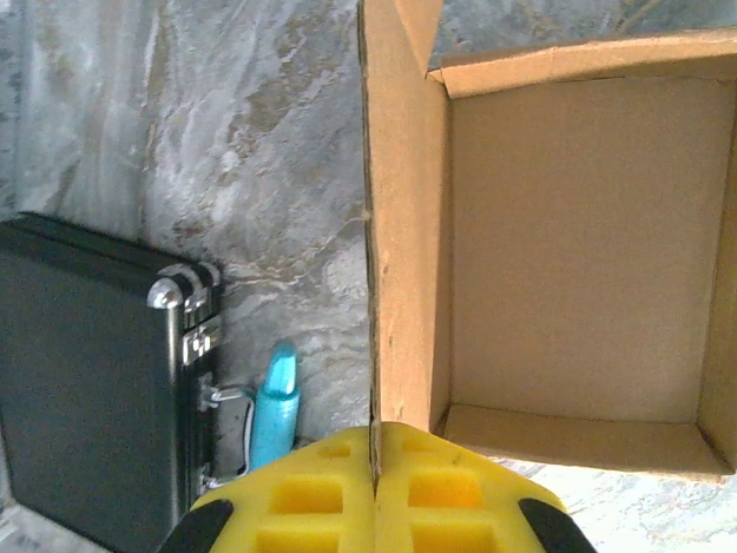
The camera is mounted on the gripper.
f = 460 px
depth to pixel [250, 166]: 0.32 meters
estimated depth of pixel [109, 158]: 0.37 meters
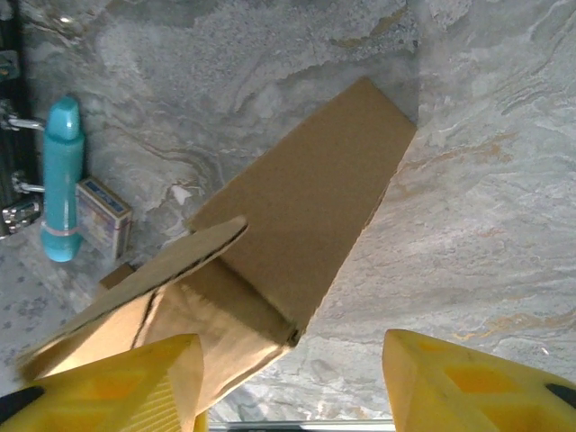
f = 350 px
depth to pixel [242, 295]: 0.09 meters
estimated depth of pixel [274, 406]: 0.45 meters
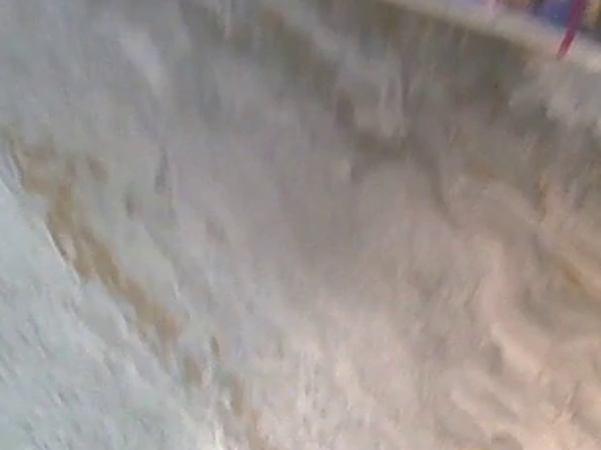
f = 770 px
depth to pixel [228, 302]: 0.22 meters
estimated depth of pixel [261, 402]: 0.23 meters
